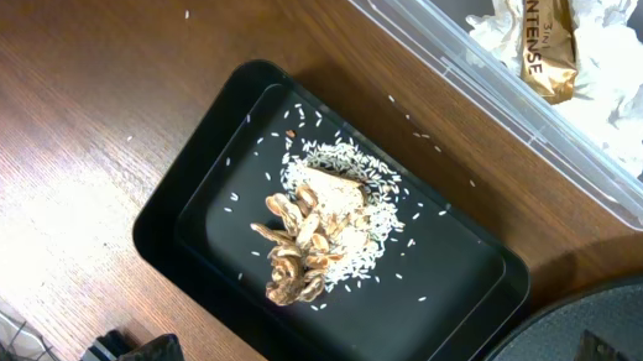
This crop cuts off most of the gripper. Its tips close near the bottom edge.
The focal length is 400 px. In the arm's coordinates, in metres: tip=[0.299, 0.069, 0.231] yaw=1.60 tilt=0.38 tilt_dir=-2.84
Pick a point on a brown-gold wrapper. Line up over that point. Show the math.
Brown-gold wrapper: at (545, 38)
Spot straight below the gripper: (412, 228)
Offset right in the image ~ 0.090 m
Offset up in the image ~ 0.138 m
Image right, in the arm's axes = (cos(yaw), sin(yaw)) = (cos(1.60), sin(1.60)) = (-0.029, 1.000)
Image up, in the arm's axes = (-sin(yaw), cos(yaw)) = (-1.000, -0.029)
Move = offset right * image right + offset up * image up = 0.090 * (-0.029, 1.000) + 0.138 * (-1.000, -0.029) = (-0.141, 0.086) m
Target = tip + move = (0.299, 0.069) + (-0.141, 0.086) = (0.158, 0.155) m
Distance to move = sqrt((-0.141)**2 + 0.086**2) = 0.165 m
Lined up before moving (within 0.02 m)? 0.165 >= 0.02, so no
